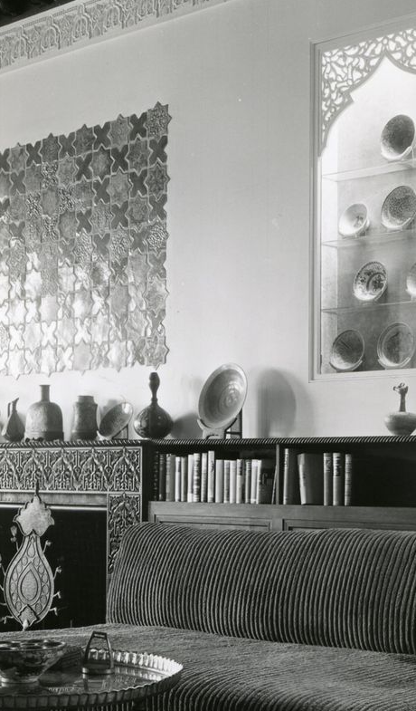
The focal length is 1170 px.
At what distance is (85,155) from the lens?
7201 mm

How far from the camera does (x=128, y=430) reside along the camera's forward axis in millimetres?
6715

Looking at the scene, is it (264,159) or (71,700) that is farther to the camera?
(264,159)

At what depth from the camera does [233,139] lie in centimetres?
640

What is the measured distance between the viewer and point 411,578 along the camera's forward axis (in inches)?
176

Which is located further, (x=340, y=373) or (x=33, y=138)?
(x=33, y=138)

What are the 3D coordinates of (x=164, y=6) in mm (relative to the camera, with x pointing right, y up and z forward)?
(-251, 2001, 6861)

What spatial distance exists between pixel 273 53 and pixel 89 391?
2.22m

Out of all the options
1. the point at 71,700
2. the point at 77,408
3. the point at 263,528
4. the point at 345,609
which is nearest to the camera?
the point at 71,700

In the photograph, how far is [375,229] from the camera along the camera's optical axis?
231 inches

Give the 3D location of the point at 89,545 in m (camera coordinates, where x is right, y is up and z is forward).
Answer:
(-0.72, -1.15, 7.05)

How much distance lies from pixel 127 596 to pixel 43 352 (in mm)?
2232

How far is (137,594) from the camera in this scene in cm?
546

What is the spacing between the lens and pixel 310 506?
215 inches

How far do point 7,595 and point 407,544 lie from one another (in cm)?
300

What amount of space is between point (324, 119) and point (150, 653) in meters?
2.99

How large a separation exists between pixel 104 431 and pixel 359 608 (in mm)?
2546

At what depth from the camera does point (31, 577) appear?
22.1 ft

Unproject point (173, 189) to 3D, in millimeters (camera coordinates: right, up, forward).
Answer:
(-197, 936, 6703)

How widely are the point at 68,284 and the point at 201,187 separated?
46.2 inches

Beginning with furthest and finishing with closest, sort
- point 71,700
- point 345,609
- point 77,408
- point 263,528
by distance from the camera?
1. point 77,408
2. point 263,528
3. point 345,609
4. point 71,700

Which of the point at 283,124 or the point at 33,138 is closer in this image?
the point at 283,124

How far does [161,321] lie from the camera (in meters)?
6.67
